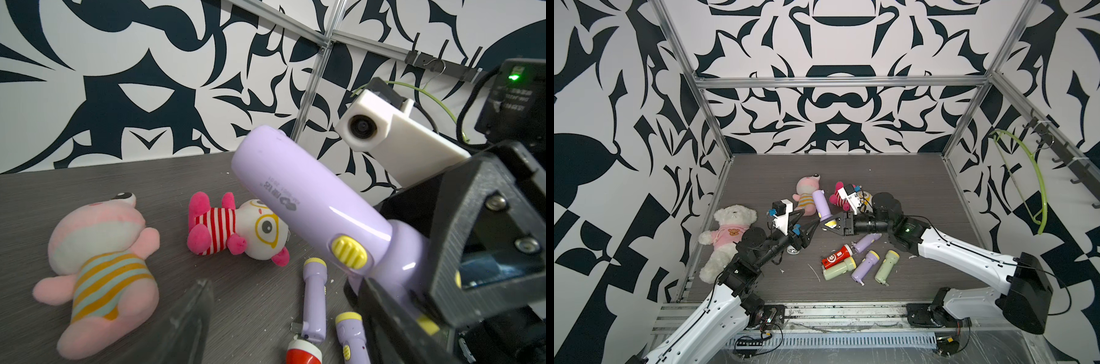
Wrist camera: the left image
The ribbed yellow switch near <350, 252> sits 35 millimetres from the gripper's fingertips.
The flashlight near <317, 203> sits 41 millimetres from the gripper's fingertips.
